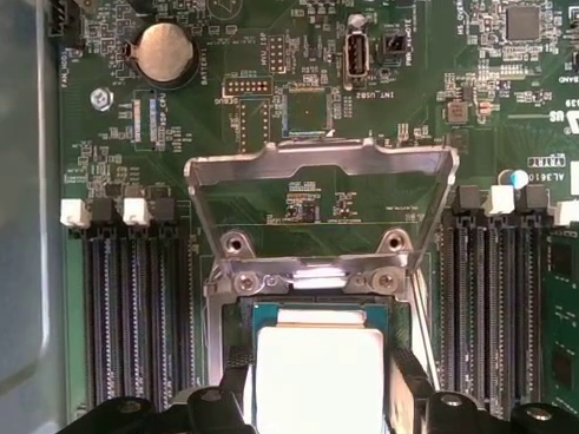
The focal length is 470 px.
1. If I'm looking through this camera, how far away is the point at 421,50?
0.160 metres
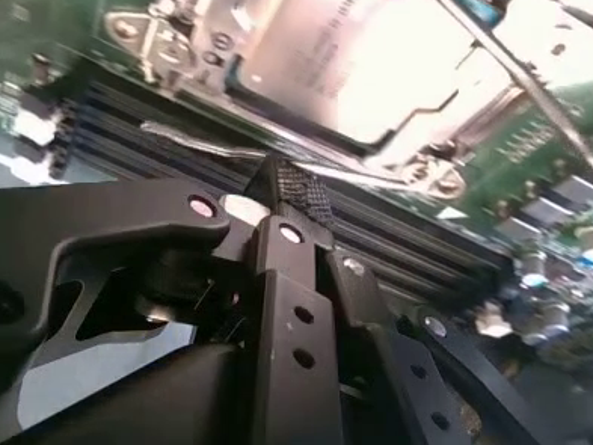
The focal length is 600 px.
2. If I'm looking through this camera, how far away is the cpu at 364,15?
0.120 metres
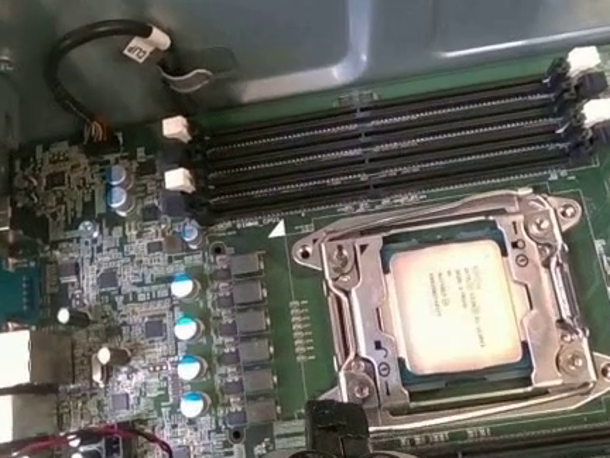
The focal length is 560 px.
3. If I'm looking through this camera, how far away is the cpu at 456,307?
0.186 metres
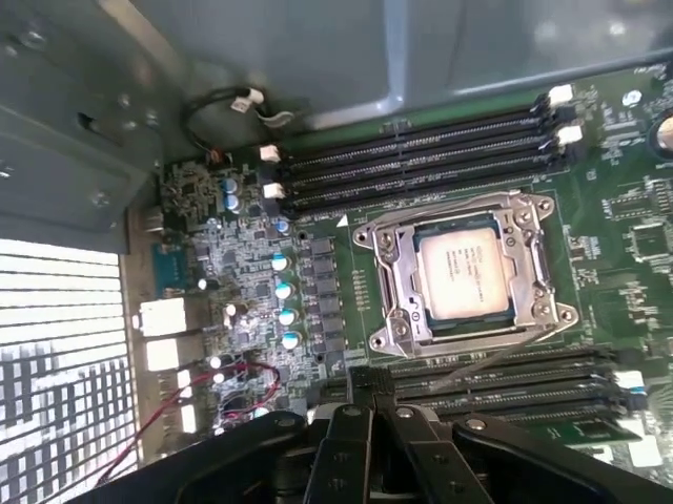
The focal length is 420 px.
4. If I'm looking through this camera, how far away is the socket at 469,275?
0.204 metres
